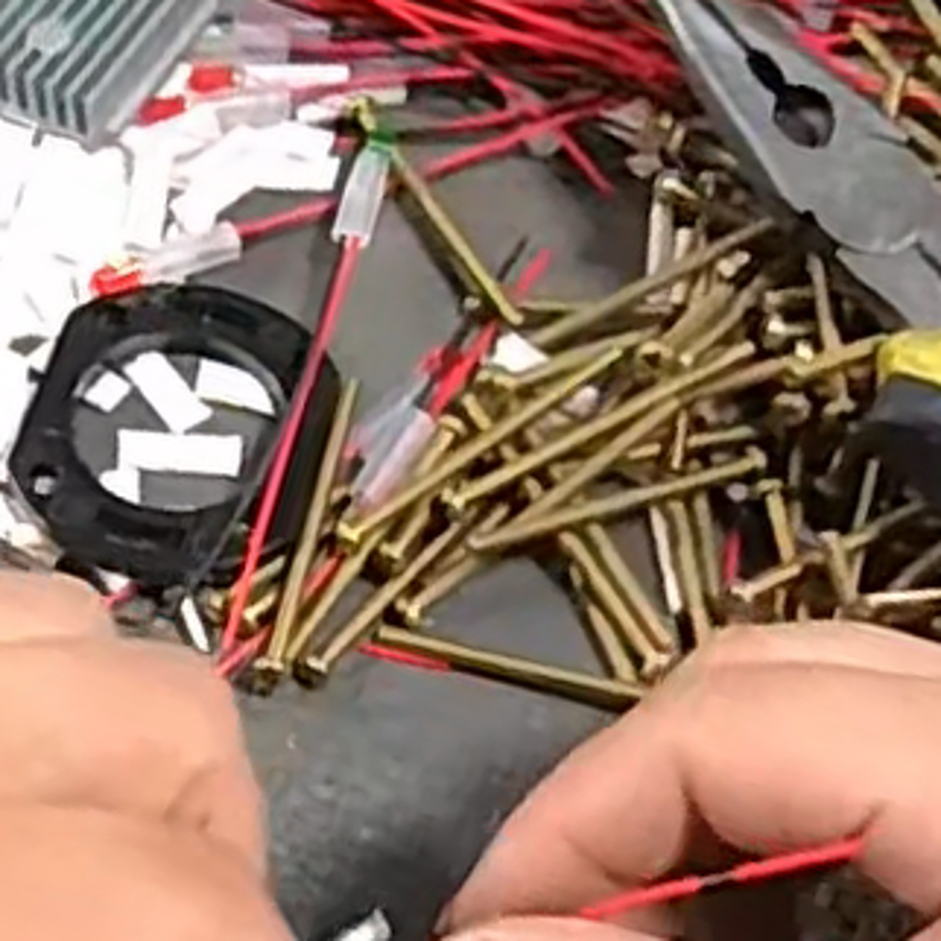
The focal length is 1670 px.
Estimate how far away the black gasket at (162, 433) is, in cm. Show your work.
Edge pixels: (12, 446), (327, 444)
Actual size ≈ 5.3 cm
Apparent size = √((327 - 12)² + (446 - 444)²) = 315 px
Depth = focal length × actual size / apparent size = 1670 × 5.3 / 315 = 28.1 cm
